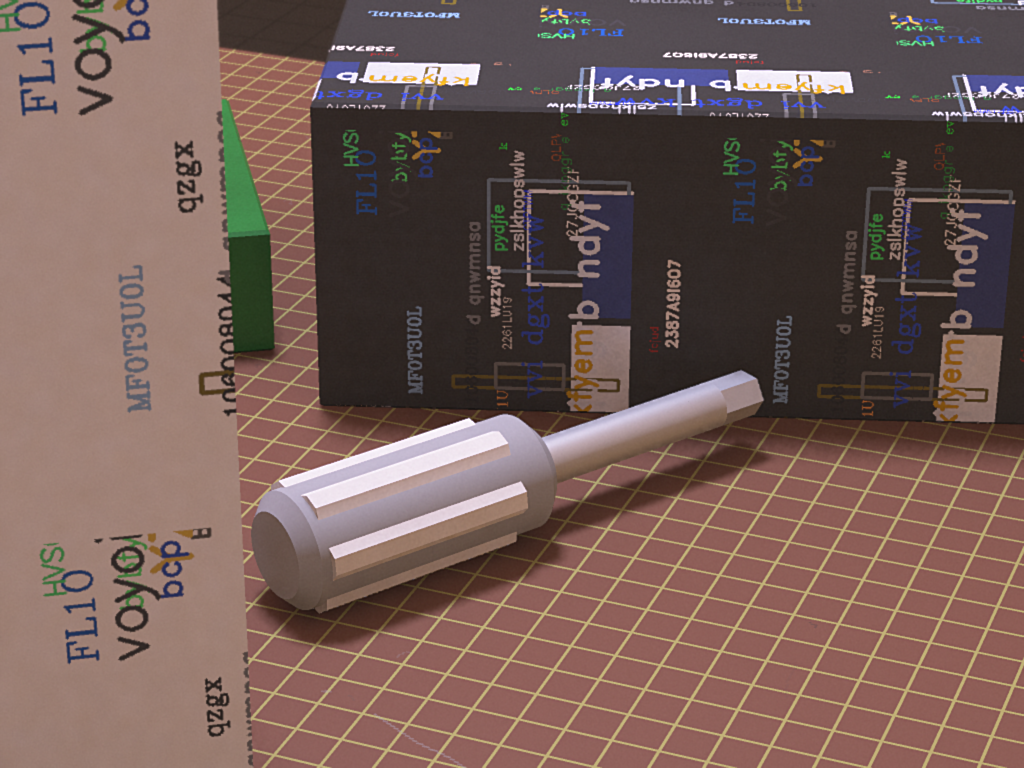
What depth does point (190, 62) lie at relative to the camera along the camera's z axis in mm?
333

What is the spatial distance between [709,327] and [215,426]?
0.202 metres

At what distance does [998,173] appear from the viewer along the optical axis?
52.3cm

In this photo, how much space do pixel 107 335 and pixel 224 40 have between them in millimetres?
2465

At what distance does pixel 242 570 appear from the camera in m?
0.367

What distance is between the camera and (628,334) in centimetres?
54.3

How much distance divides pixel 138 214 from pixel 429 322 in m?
0.206

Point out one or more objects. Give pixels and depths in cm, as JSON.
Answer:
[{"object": "screwdriver", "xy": [454, 493], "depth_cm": 48.3}]

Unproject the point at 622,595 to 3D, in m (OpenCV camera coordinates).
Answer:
(0.020, 0.039, 0.486)

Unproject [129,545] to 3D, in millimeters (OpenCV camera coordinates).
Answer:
(-52, 22, 361)

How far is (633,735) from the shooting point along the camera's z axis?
0.445 m

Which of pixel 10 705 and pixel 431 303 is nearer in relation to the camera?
pixel 10 705

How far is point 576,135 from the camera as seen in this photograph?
1.719ft

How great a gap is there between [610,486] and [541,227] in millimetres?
54

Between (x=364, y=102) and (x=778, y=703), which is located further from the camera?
(x=364, y=102)

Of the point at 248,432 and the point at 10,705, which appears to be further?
the point at 248,432

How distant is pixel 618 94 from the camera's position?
529mm

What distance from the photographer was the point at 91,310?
1.132 feet
